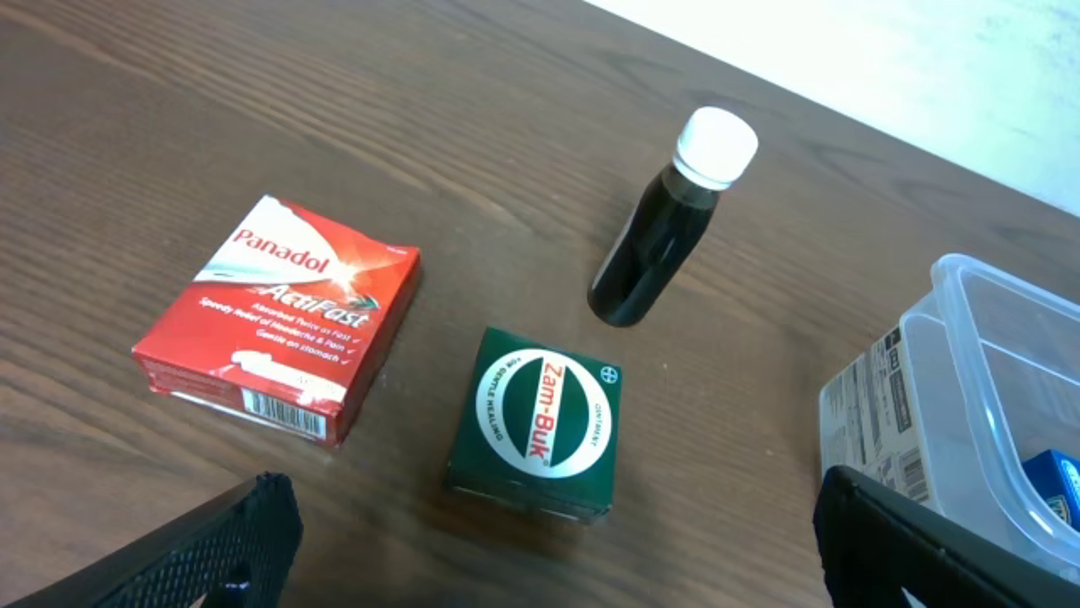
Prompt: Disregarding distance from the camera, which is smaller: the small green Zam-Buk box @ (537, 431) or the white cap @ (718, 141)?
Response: white cap

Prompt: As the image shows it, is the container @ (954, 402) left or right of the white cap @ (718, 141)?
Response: right

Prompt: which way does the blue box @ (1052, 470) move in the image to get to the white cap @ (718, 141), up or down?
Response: up

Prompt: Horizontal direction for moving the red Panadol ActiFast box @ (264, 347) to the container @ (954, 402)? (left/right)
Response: right

